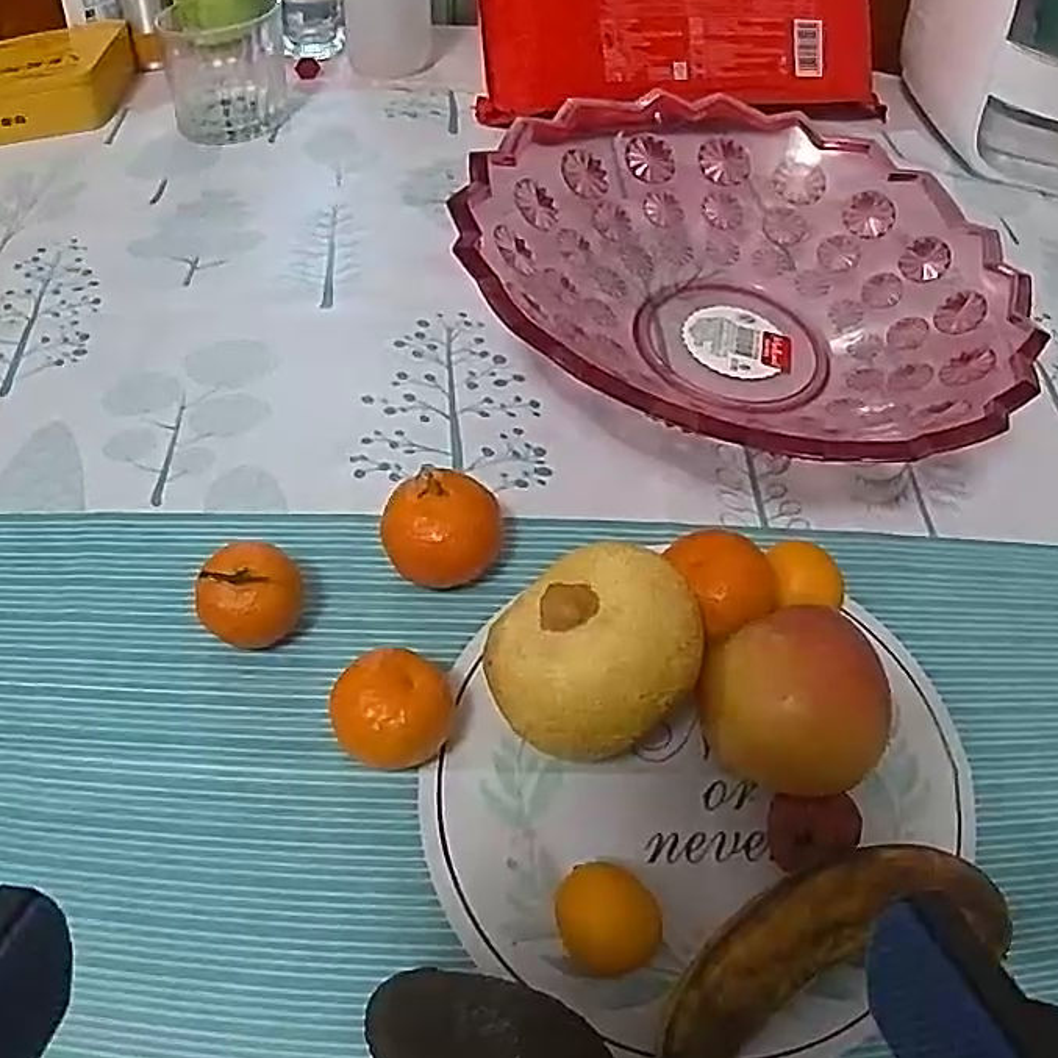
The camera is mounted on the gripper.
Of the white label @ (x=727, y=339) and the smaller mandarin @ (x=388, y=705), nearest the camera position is the smaller mandarin.
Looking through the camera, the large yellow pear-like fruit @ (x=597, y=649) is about twenty-nine centimetres away.
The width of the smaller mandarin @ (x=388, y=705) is four centimetres.
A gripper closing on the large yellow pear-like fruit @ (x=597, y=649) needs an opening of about seven centimetres.
